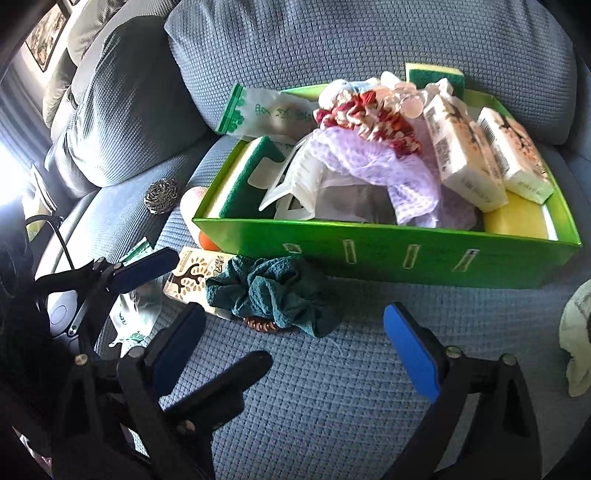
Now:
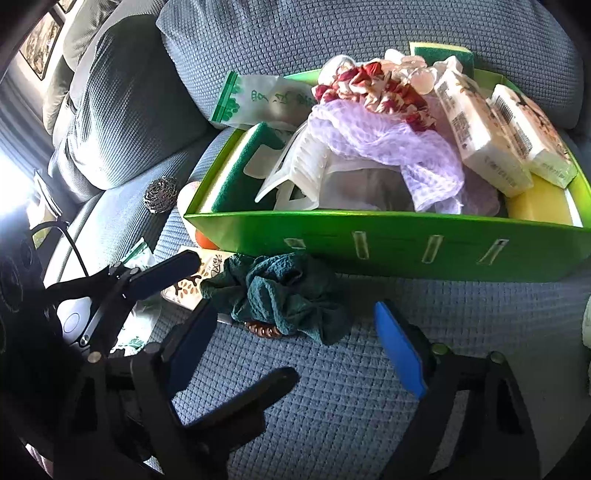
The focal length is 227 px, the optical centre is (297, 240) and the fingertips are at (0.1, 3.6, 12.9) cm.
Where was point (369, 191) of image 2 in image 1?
[358, 204]
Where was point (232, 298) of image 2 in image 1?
[233, 295]
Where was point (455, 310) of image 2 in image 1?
[433, 311]
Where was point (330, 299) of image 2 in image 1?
[322, 298]
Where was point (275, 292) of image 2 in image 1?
[275, 290]
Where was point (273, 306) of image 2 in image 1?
[272, 302]
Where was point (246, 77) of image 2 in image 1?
[251, 91]
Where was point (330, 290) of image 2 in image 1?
[321, 290]
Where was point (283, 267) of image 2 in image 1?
[282, 268]
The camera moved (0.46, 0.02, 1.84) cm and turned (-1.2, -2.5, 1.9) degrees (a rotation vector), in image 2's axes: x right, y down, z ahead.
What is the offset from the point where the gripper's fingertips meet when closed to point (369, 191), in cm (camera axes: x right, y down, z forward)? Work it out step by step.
Match in image 1: (358, 204)
Lens distortion: small
Without the rotation = (358, 204) rotated by (1.2, 2.5, -1.9) degrees = (368, 196)
Shift in y = 196 − 191 = 5 px, too small to triangulate
Depth by eye ≈ 11.7 cm
Right of the camera ≈ 3.9 cm
Down from the camera ≈ -2.7 cm
From the fingertips = (right, down, depth) − fingertips = (3.9, -2.7, 11.7) − (0.1, 3.6, 12.9) = (3.8, -6.3, -1.2) cm
If I closed now, would that point be between the fingertips? no
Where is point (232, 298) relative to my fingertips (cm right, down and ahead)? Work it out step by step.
Match in image 1: (233, 295)
Lens distortion: small
Without the rotation = (233, 295) rotated by (1.2, 2.5, -1.9) degrees = (246, 291)
Shift in x = 246 − 232 = 14 px
Pixels from centre = 246 − 297 = -51 px
Depth = (focal length × move right − pixels from centre × move ahead) / shift = (227 × 0.46 − (-51) × 1.84) / 14 = (104.42 − (-93.84)) / 14 = 198.26 / 14 = 14.2 cm
Right of the camera ≈ -4.2 cm
Down from the camera ≈ 3.8 cm
From the fingertips = (right, down, depth) − fingertips = (-4.2, 3.8, 14.2) − (0.1, 3.6, 12.9) = (-4.3, 0.2, 1.3) cm
If I closed now, would that point be between the fingertips? maybe
